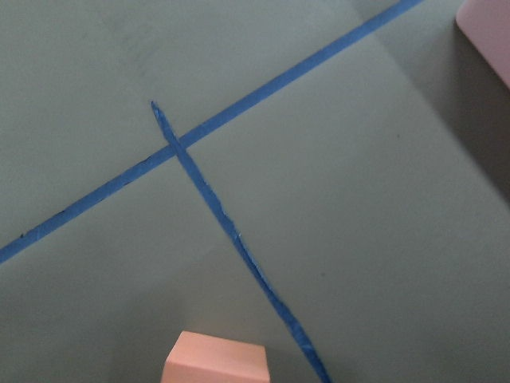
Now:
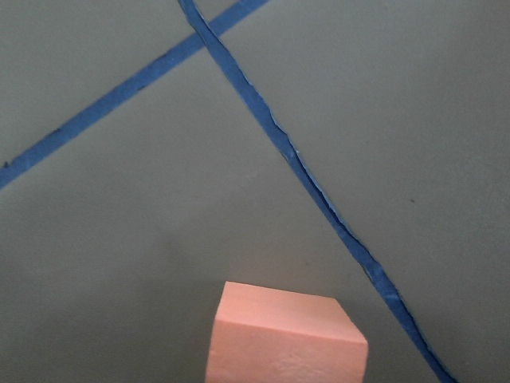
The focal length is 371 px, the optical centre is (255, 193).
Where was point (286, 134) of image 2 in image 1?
[232, 221]
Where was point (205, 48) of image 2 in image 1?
[175, 156]
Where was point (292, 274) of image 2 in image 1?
[232, 327]
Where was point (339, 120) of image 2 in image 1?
[271, 213]
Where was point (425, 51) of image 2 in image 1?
[335, 164]
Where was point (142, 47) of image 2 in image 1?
[129, 153]
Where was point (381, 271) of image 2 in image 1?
[299, 327]
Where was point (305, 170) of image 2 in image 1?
[245, 249]
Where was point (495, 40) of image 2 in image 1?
[387, 158]
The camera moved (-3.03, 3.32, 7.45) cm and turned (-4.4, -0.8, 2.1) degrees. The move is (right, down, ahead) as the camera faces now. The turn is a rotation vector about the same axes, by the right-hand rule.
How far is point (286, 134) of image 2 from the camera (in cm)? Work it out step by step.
Same point in image 1: (232, 221)
Lens distortion: small
Without the rotation = (232, 221) rotated by (4.4, 0.8, -2.1) degrees = (238, 193)
Disparity in y = 193 - 134 = 59 px
Pixels from centre = 193 - 193 = 0 px
Depth = (focal length * move down - pixels from centre * move ahead) / disparity = (371 * 3.32 - 0 * 7.45) / 59 = (1231.72 - 0) / 59 = 1231.72 / 59 = 20.9 cm
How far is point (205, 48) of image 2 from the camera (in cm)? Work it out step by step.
Same point in image 1: (175, 156)
Lens distortion: small
Without the rotation = (175, 156) rotated by (4.4, 0.8, -2.1) degrees = (178, 130)
Disparity in y = 130 - 48 = 82 px
Pixels from centre = 130 - 193 = -63 px
Depth = (focal length * move down - pixels from centre * move ahead) / disparity = (371 * 3.32 - (-63) * 7.45) / 82 = (1231.72 - (-469.35)) / 82 = 1701.07 / 82 = 20.7 cm
